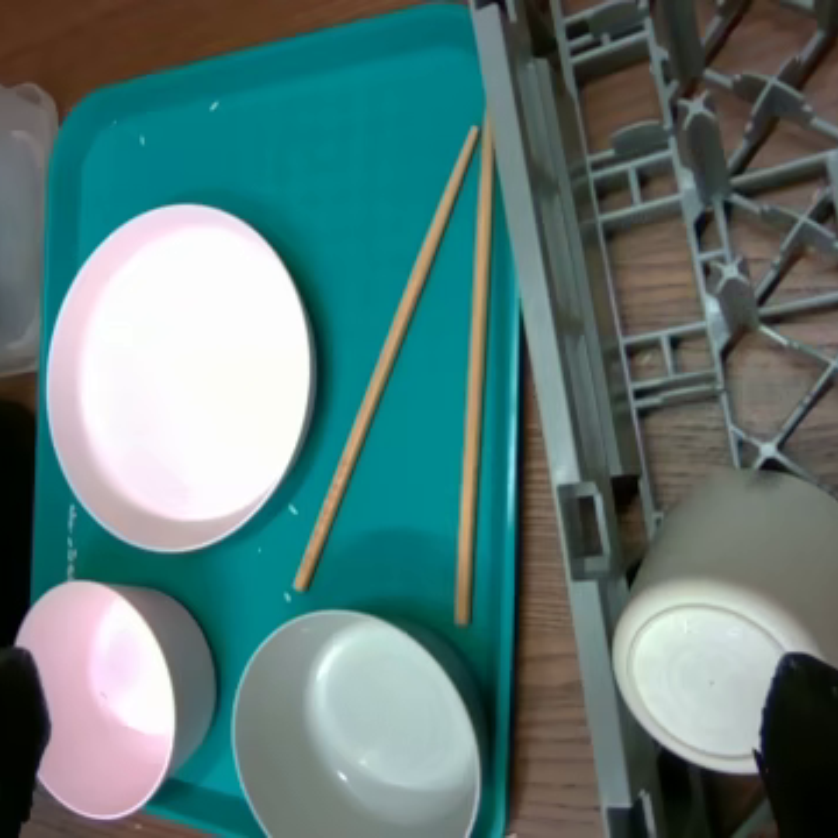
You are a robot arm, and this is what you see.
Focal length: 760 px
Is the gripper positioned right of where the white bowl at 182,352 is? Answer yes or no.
yes
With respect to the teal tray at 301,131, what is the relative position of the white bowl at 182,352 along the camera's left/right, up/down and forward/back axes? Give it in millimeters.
left: 69 mm / down: 114 mm / forward: 24 mm
